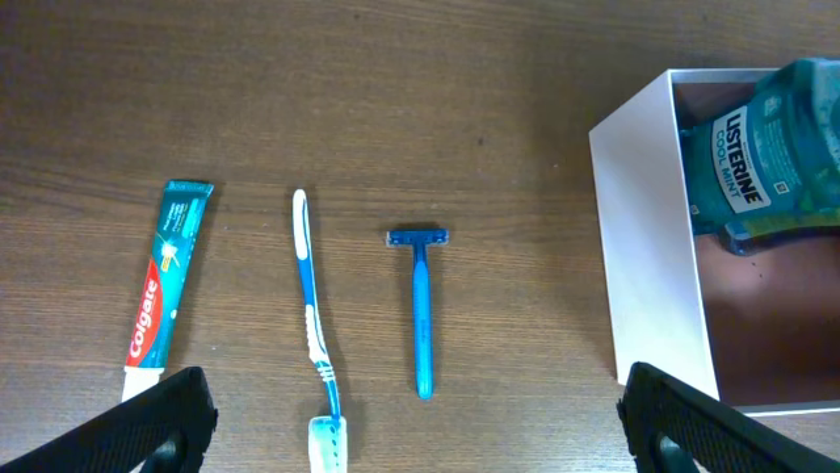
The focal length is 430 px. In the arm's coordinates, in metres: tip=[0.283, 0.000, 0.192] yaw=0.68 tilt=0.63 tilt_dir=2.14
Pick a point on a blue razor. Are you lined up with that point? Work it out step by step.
Blue razor: pixel (418, 238)
Where the gripper would land, going straight down: (394, 337)
Gap right in the picture ≈ 0.014 m
Gap up in the picture ≈ 0.067 m
Picture right, in the arm's axes = (cos(yaw), sin(yaw)) = (cos(0.68), sin(0.68)) = (0.778, 0.629)
Picture up, in the arm's axes = (-sin(yaw), cos(yaw)) = (-0.629, 0.778)
Move = gap right × picture right + gap up × picture up = 0.014 × (0.778, 0.629) + 0.067 × (-0.629, 0.778) = (-0.031, 0.061) m
Target = tip + move = (0.283, 0.000) + (-0.031, 0.061) = (0.252, 0.061) m
Length of the move = √((-0.031)² + 0.061²) = 0.068 m
Lined up (within 0.02 m)? 0.068 ≥ 0.02, so no
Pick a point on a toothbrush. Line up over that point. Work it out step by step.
Toothbrush: pixel (328, 426)
Where the gripper would land, going straight down: (394, 337)
Gap right in the picture ≈ -0.042 m
Gap up in the picture ≈ -0.056 m
Picture right, in the arm's axes = (cos(yaw), sin(yaw)) = (cos(0.68), sin(0.68)) = (0.778, 0.629)
Picture up, in the arm's axes = (-sin(yaw), cos(yaw)) = (-0.629, 0.778)
Move = gap right × picture right + gap up × picture up = -0.042 × (0.778, 0.629) + (-0.056) × (-0.629, 0.778) = (0.003, -0.070) m
Target = tip + move = (0.283, 0.000) + (0.003, -0.070) = (0.286, -0.070) m
Length of the move = √(0.003² + (-0.070)²) = 0.070 m
Lined up to begin with (within 0.02 m)? 0.070 ≥ 0.02, so no
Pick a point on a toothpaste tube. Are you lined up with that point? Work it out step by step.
Toothpaste tube: pixel (185, 195)
Where the gripper would land, going straight down: (394, 337)
Gap right in the picture ≈ -0.144 m
Gap up in the picture ≈ 0.093 m
Picture right, in the arm's axes = (cos(yaw), sin(yaw)) = (cos(0.68), sin(0.68)) = (0.778, 0.629)
Picture up, in the arm's axes = (-sin(yaw), cos(yaw)) = (-0.629, 0.778)
Move = gap right × picture right + gap up × picture up = -0.144 × (0.778, 0.629) + 0.093 × (-0.629, 0.778) = (-0.171, -0.018) m
Target = tip + move = (0.283, 0.000) + (-0.171, -0.018) = (0.112, -0.018) m
Length of the move = √((-0.171)² + (-0.018)²) = 0.172 m
Lined up (within 0.02 m)? 0.172 ≥ 0.02, so no
